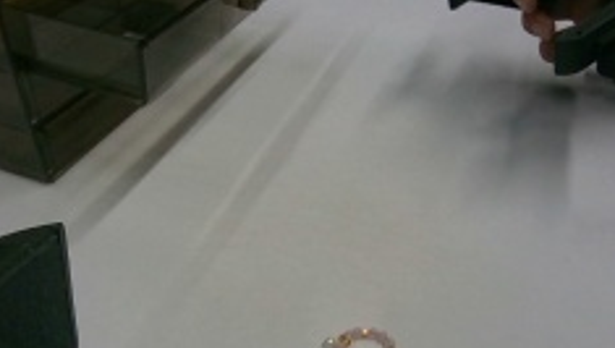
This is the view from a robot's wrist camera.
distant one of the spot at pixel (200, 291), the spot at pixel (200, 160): The spot at pixel (200, 160).
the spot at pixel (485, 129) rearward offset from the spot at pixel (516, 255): 0.093 metres.
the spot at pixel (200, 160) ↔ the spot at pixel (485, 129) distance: 0.190 metres.
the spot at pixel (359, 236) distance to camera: 0.299 metres.
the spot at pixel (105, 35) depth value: 0.253 metres.
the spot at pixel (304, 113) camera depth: 0.392 metres.
